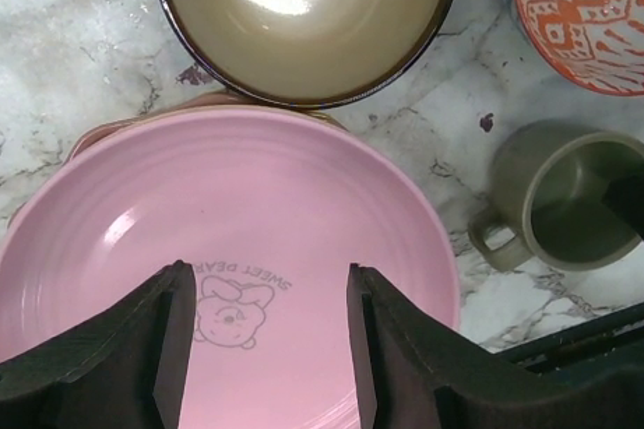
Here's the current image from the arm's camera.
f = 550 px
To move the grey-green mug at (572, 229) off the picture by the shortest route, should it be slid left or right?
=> right
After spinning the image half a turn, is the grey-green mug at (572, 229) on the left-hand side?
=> yes
